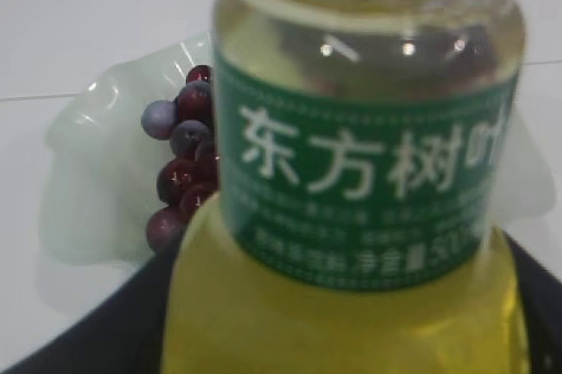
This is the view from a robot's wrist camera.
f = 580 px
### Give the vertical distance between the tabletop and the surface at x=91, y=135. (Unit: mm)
48

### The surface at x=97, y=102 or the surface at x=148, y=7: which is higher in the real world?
surface at x=97, y=102

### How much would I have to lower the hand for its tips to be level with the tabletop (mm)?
115

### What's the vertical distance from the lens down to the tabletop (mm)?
207

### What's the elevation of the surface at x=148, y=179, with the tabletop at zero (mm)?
33

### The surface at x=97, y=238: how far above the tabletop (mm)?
46

